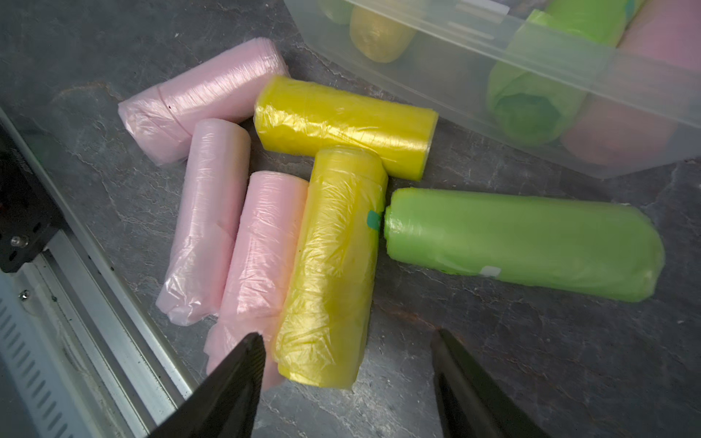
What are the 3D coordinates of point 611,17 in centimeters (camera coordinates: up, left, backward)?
(11.1, -16.3, -14.9)

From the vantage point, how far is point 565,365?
0.161m

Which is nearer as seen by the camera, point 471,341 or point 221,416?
point 221,416

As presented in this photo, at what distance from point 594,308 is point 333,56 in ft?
0.878

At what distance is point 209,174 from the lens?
18.2 centimetres

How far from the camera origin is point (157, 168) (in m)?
0.246

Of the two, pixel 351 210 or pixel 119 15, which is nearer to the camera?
pixel 351 210

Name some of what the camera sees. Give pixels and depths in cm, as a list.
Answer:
- yellow roll (334, 265): 14.6 cm
- storage box (568, 64): 10.8 cm
- table (493, 342): 17.0 cm
- green roll (523, 242): 14.1 cm
- pink roll (261, 257): 16.5 cm

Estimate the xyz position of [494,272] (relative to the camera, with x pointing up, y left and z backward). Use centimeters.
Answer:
(-3.4, -8.9, -14.6)

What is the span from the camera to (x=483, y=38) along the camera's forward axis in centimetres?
11.8

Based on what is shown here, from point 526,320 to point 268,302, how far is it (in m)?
0.176

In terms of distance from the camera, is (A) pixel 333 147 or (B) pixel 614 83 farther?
(A) pixel 333 147

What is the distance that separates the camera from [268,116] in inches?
7.15

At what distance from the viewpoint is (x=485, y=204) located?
0.149 metres

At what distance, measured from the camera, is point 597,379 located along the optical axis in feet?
0.515

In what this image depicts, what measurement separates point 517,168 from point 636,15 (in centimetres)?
10.7

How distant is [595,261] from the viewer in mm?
133

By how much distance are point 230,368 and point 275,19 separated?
0.966ft
